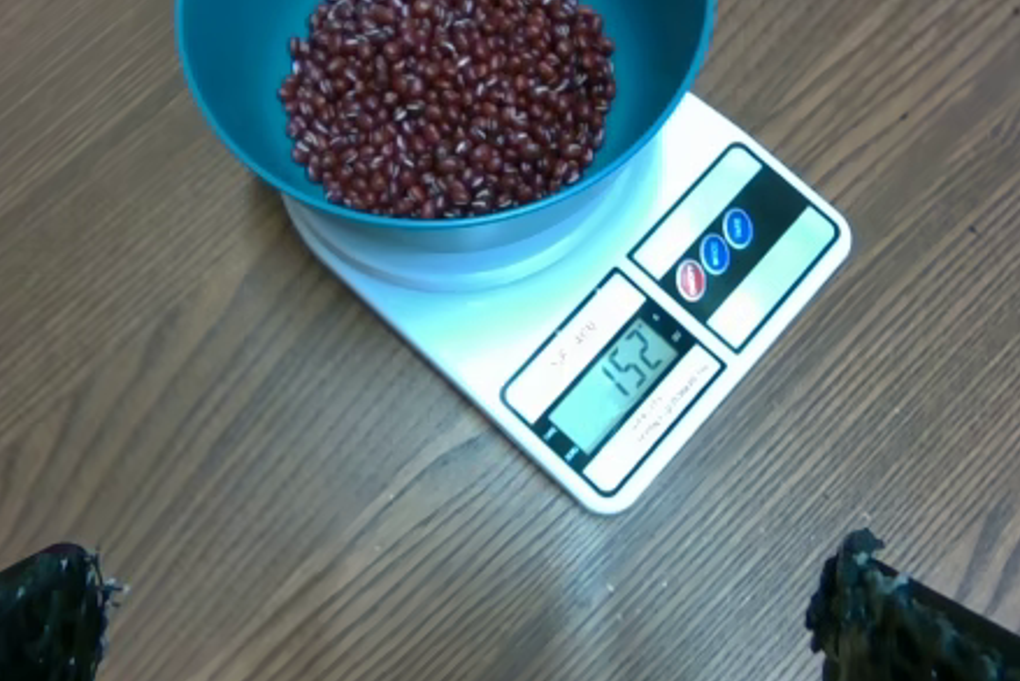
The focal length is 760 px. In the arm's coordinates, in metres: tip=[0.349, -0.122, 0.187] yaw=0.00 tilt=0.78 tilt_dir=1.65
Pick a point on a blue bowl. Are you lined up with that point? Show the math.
Blue bowl: at (667, 8)
Where the gripper would land if lowered vertically: (504, 578)
Offset right in the picture ≈ 0.059 m
Offset up in the picture ≈ 0.186 m
Picture right, in the arm's axes = (cos(yaw), sin(yaw)) = (cos(0.00), sin(0.00)) = (1.000, 0.000)
Picture up, in the arm's axes = (-sin(yaw), cos(yaw)) = (0.000, 1.000)
Move = offset right · picture right + offset up · picture up = 0.059 · (1.000, 0.000) + 0.186 · (0.000, 1.000) = (0.059, 0.186) m
Goal = tip + move = (0.349, -0.122) + (0.059, 0.186) = (0.408, 0.064) m
Distance to move = √(0.059² + 0.186²) = 0.195 m
Lined up (within 0.02 m)? 0.195 ≥ 0.02, so no
